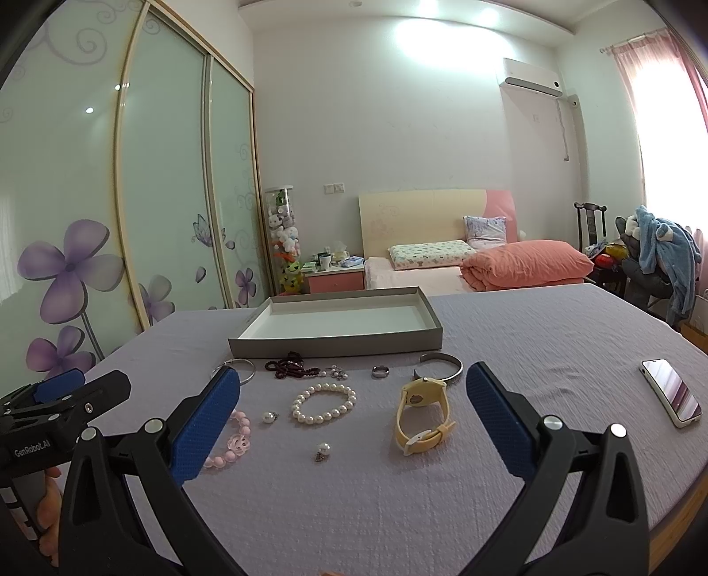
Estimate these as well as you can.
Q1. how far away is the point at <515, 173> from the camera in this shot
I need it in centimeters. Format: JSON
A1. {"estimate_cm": 216.8}

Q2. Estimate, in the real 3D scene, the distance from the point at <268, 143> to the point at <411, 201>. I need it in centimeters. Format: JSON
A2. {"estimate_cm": 140.7}

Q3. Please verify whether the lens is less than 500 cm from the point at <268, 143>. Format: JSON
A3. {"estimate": true}

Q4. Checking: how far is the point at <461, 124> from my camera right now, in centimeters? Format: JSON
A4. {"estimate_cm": 207.6}

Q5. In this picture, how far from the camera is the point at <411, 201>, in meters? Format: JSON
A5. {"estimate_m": 2.244}

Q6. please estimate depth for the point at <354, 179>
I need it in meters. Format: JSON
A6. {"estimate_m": 2.266}

